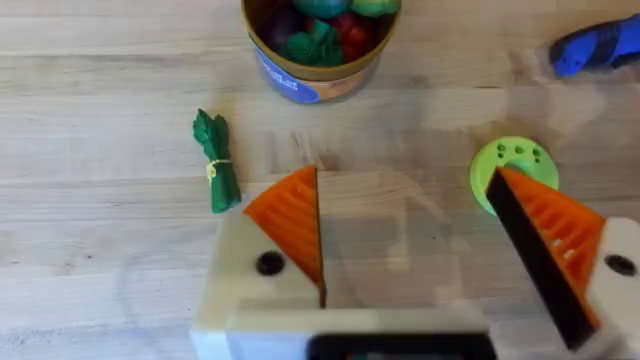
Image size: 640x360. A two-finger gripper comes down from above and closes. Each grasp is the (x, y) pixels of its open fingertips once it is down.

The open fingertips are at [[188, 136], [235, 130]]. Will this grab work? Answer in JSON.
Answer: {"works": true}

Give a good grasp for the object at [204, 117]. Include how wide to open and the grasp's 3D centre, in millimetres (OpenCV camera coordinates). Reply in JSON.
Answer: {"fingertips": [[198, 167], [241, 158]], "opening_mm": 46, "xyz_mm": [-103, -22, 388]}

